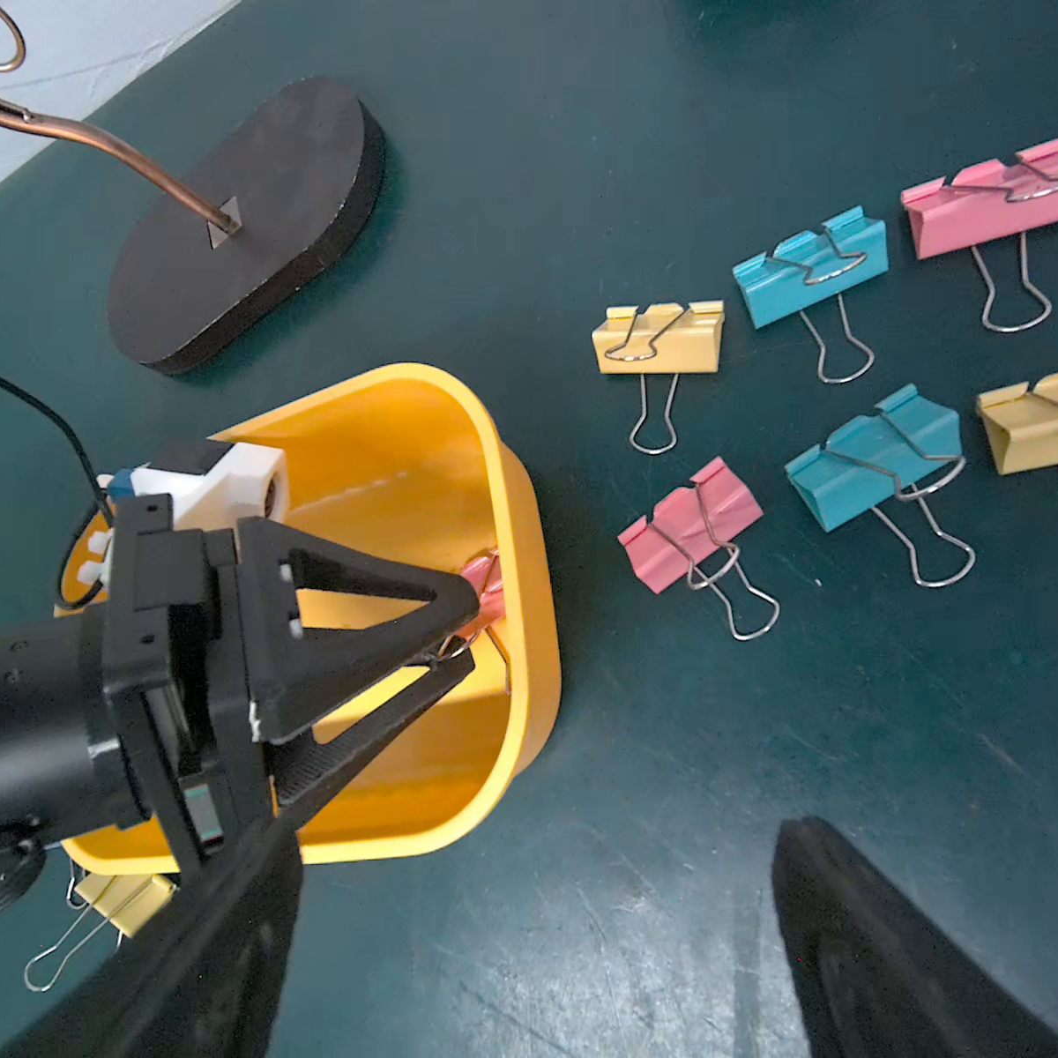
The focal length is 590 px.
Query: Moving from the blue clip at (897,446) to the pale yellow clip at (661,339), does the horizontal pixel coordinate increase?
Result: no
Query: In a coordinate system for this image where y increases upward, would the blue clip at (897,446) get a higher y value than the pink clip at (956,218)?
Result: no
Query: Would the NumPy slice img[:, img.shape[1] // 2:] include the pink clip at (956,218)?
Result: yes
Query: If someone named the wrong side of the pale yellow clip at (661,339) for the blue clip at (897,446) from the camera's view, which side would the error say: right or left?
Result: left
